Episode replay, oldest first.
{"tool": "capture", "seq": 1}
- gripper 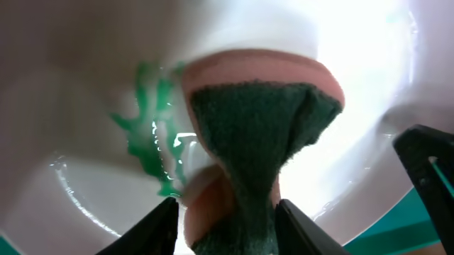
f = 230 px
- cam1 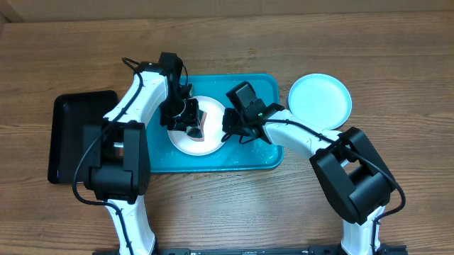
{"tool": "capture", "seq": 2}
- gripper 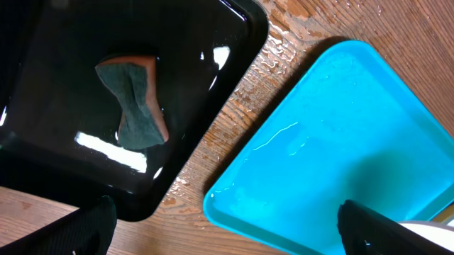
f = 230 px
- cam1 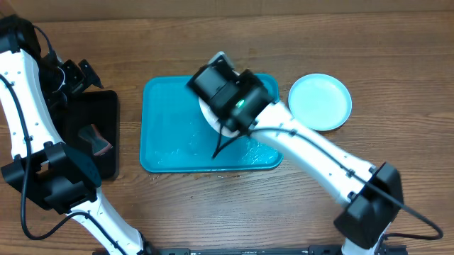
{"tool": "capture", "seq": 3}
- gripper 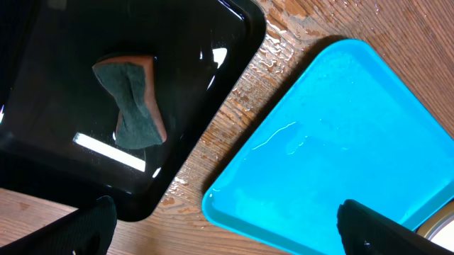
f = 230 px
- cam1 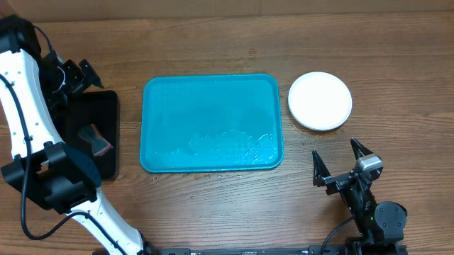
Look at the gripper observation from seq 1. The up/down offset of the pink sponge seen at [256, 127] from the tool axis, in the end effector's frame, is 4 centimetres up.
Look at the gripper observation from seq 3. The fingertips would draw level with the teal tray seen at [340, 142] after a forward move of 21 centimetres.
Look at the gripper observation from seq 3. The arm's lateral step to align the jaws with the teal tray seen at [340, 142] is 16 centimetres right.
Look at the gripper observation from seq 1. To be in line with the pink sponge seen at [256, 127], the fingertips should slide 1 centimetre right.
